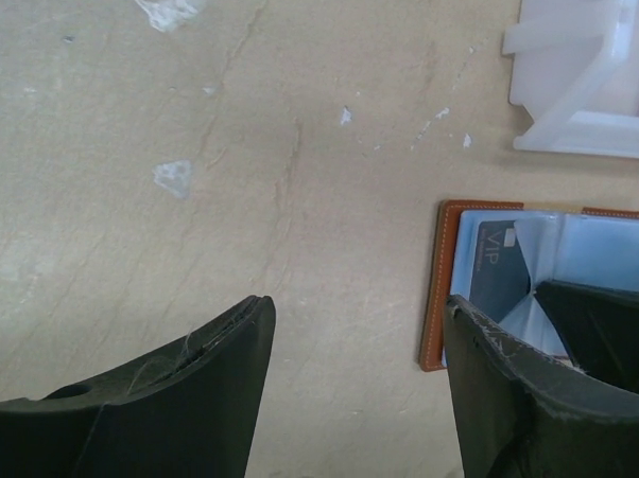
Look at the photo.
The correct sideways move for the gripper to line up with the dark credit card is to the right.
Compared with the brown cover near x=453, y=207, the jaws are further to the left in the image.
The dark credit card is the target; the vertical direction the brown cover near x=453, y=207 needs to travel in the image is down.
